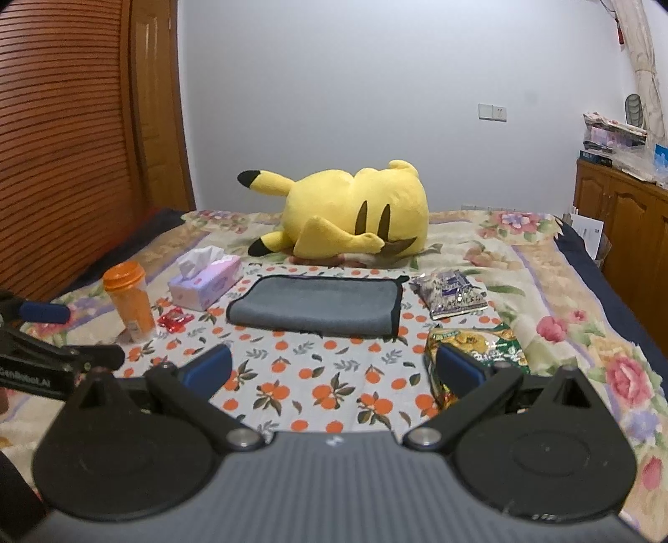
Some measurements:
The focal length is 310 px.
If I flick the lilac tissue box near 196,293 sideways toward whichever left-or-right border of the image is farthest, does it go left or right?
right
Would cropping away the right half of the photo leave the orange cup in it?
yes
